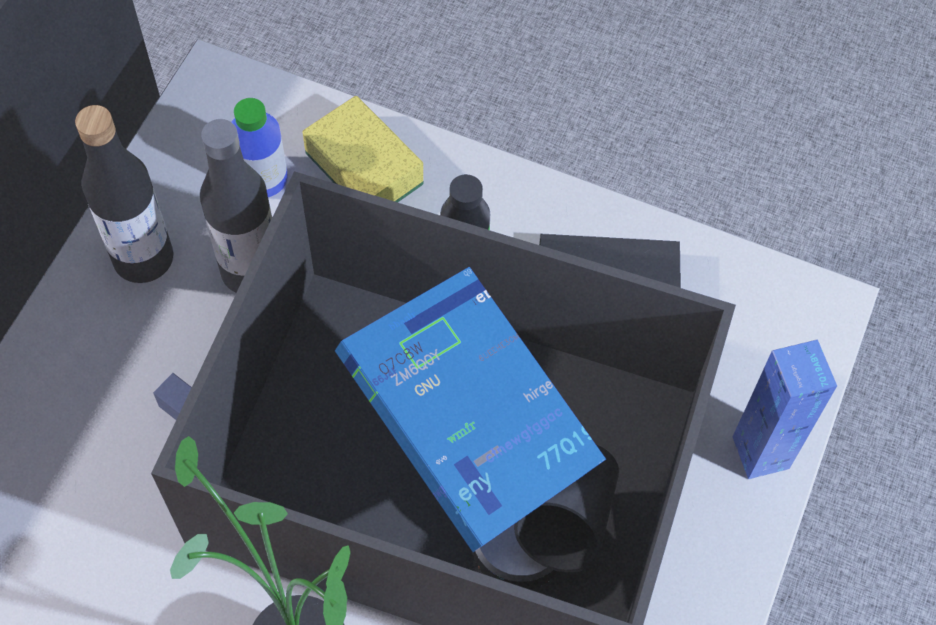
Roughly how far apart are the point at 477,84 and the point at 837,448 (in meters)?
0.89

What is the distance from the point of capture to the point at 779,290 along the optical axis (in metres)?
1.43

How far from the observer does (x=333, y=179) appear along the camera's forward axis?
1.47 metres

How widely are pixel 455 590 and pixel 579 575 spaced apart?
179mm

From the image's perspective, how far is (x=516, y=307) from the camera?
1343mm

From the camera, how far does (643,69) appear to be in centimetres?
262.3

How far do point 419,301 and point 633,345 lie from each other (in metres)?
0.23

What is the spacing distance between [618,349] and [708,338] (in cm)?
10.3

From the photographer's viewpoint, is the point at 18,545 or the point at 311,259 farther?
the point at 311,259

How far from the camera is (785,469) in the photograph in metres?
1.34

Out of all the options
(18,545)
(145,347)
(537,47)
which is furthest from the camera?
(537,47)

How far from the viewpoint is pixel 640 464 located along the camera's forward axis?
1.34m

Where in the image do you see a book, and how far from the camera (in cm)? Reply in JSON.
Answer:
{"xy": [469, 407], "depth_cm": 118.4}

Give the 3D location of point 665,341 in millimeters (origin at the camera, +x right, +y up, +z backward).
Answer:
(177, -26, -1304)

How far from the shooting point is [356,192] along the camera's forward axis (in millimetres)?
1271

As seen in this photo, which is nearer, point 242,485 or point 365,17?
point 242,485

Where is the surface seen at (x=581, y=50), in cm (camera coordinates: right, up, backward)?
(20.6, 47.5, -264.1)

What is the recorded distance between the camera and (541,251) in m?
1.25
